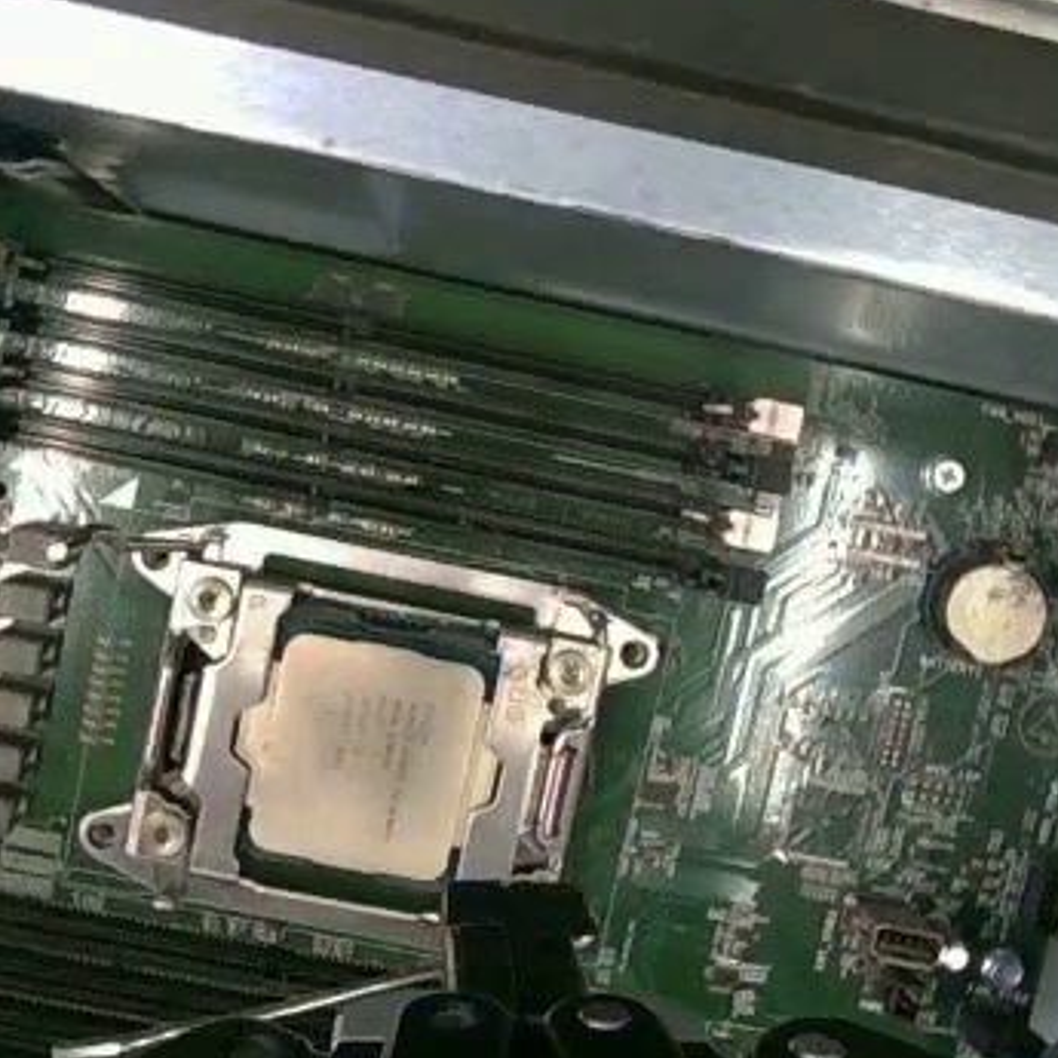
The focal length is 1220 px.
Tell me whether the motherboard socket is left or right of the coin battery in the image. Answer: left
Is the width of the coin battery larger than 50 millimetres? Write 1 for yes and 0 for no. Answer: 0
